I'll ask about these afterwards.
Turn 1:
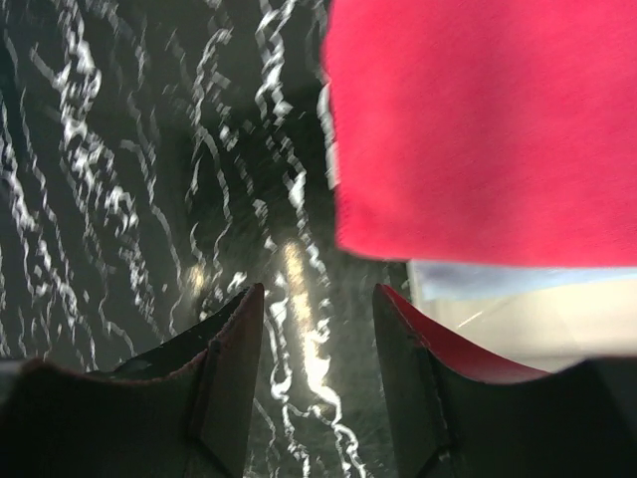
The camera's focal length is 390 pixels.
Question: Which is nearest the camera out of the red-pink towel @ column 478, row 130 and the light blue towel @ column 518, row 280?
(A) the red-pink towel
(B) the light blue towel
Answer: A

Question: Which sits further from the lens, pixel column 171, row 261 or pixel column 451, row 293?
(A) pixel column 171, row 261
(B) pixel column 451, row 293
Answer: A

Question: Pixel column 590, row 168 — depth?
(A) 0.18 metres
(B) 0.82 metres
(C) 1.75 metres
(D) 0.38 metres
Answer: A

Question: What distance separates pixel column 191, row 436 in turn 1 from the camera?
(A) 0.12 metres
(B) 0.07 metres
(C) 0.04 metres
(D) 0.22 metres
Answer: B

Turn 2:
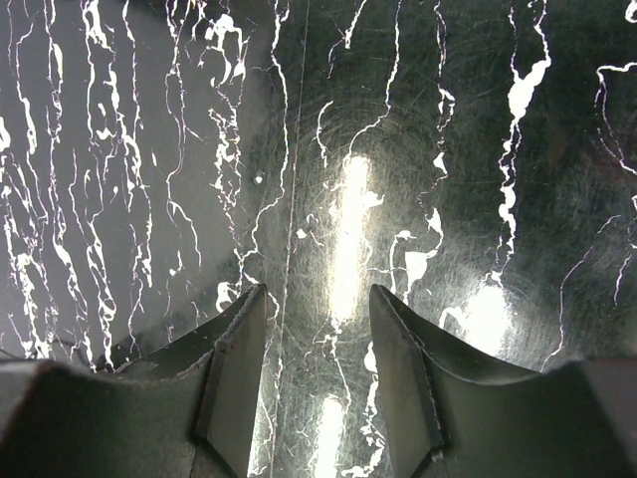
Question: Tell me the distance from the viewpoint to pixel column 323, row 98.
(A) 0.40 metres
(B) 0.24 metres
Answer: B

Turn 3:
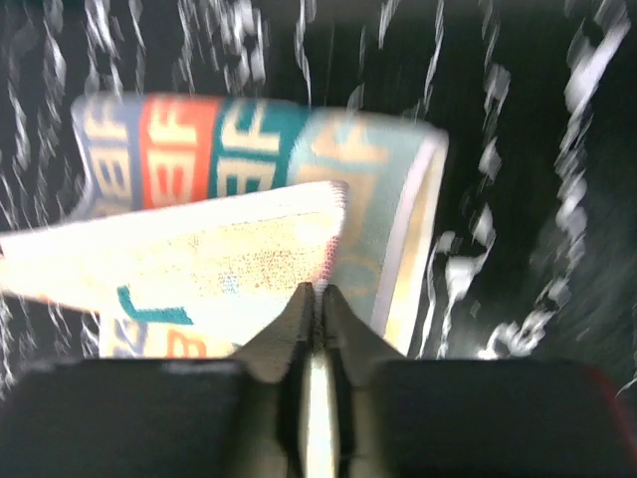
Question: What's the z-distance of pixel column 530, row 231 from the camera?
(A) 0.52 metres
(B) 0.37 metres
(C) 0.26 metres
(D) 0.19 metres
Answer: D

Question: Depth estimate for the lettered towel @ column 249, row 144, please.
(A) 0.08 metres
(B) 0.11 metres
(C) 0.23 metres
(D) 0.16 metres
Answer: C

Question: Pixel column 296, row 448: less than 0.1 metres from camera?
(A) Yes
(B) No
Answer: A

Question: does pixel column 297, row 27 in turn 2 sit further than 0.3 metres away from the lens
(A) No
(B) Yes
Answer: A

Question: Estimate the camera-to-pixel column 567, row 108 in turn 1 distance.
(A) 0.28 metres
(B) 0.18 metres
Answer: B

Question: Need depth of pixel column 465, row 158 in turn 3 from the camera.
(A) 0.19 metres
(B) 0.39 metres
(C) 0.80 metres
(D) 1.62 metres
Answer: A

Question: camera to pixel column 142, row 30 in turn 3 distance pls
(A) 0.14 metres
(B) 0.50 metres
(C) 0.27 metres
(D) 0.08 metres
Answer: C

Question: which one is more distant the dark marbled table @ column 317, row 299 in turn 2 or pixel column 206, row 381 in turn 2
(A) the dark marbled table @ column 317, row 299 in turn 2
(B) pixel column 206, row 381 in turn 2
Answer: A

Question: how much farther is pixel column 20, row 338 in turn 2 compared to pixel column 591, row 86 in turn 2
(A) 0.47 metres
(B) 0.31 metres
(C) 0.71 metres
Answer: B

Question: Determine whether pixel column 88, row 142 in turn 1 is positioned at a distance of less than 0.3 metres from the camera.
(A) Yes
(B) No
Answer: B

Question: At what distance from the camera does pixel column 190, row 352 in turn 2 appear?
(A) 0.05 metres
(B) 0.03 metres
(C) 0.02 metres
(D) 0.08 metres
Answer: D

